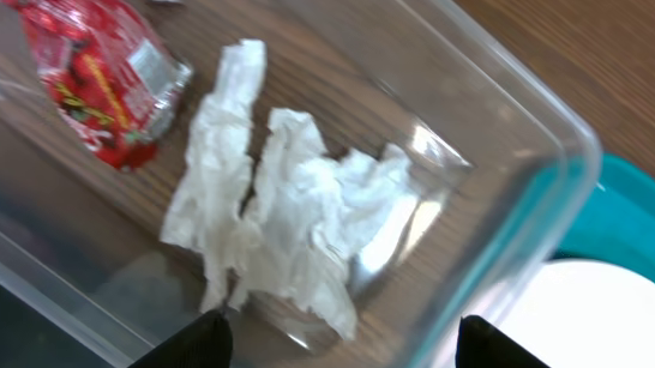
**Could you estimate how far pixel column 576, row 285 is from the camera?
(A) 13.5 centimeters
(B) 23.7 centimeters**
B

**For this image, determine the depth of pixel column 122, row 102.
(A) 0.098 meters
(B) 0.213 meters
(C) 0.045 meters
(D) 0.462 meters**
B

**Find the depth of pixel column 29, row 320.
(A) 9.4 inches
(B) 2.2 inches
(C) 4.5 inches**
A

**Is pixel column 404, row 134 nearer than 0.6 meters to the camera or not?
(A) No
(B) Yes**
B

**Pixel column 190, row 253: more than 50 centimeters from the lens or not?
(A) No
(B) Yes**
A

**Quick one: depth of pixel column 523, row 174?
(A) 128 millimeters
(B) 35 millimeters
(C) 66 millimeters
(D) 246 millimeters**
D

